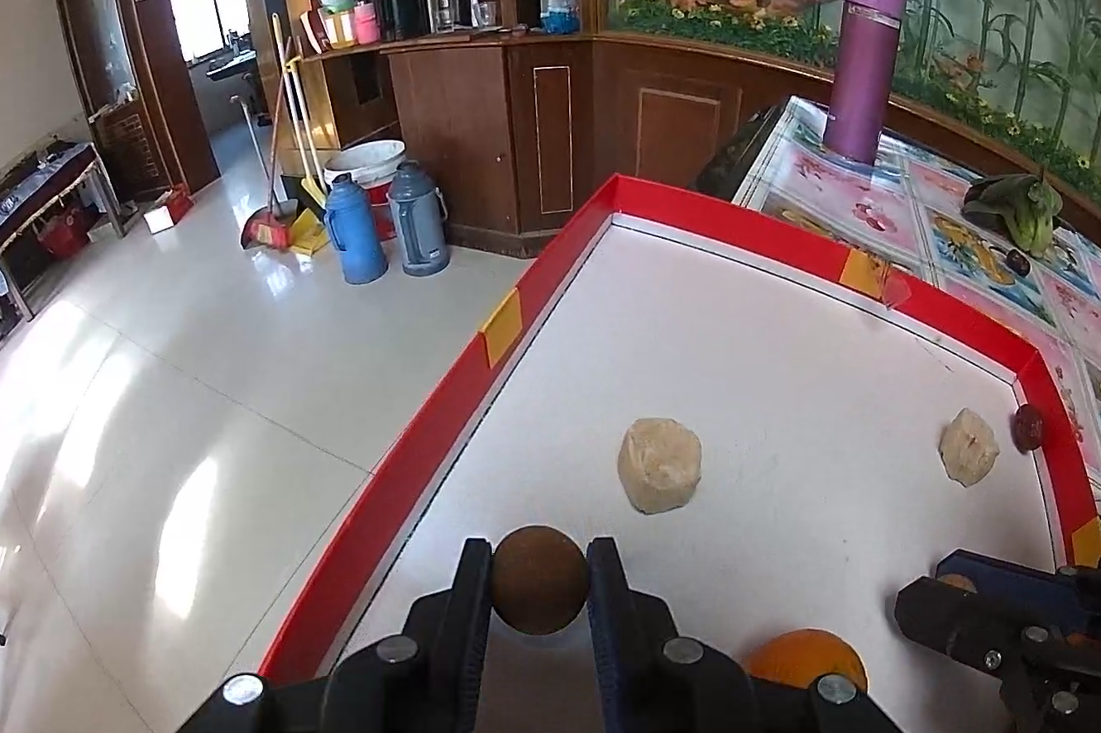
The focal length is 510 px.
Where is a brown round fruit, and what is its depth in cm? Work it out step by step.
Pixel: (538, 570)
Edges: (539, 525), (539, 635)
Size in pixels = 635 - 525 = 110 px
Physical size ≈ 2.5 cm
Depth = focal length * physical size / size in pixels = 510 * 2.5 / 110 = 11.6 cm
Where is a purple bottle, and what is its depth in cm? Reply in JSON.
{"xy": [860, 101], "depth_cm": 35.3}
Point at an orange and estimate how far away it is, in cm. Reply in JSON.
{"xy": [796, 656], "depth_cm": 9.4}
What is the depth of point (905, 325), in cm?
20.9
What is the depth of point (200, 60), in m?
2.824
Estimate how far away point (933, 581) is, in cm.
10.3
